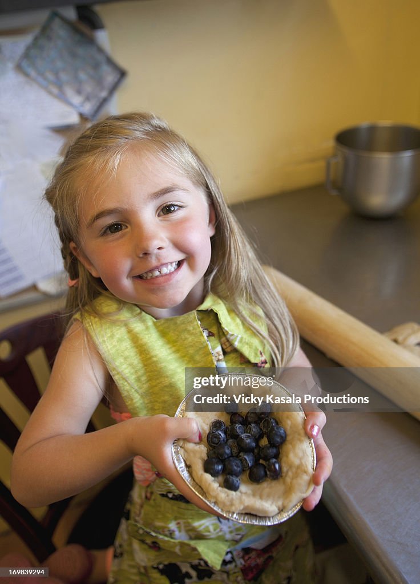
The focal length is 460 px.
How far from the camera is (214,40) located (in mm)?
1228

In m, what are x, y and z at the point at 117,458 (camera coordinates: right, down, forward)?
(-0.12, 0.21, 0.59)

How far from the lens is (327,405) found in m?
0.77

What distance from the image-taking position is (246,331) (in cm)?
78

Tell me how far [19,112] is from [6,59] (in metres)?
0.12

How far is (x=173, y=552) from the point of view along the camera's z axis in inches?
30.7

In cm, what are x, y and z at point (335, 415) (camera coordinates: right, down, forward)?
(20, 20, 76)

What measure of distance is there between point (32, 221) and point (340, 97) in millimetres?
1010

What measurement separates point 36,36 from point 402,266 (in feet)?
3.39

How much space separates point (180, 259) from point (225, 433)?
0.79 feet

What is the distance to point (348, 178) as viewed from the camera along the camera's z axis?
49.4 inches

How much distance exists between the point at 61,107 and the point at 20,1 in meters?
0.31

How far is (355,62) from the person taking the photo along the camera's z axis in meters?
1.41

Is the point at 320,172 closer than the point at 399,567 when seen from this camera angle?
No

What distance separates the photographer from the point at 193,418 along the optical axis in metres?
0.56

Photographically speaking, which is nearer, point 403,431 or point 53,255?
point 403,431

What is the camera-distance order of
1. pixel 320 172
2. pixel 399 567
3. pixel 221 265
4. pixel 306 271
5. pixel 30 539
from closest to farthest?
1. pixel 399 567
2. pixel 221 265
3. pixel 30 539
4. pixel 306 271
5. pixel 320 172

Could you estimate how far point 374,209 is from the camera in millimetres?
1282

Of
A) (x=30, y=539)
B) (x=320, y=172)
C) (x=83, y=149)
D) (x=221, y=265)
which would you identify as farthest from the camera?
(x=320, y=172)

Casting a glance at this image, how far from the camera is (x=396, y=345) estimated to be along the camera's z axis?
79cm

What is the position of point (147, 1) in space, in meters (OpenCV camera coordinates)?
(-0.15, -0.70, 1.11)

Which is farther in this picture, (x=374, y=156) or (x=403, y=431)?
(x=374, y=156)

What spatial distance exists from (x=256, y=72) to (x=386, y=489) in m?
1.13
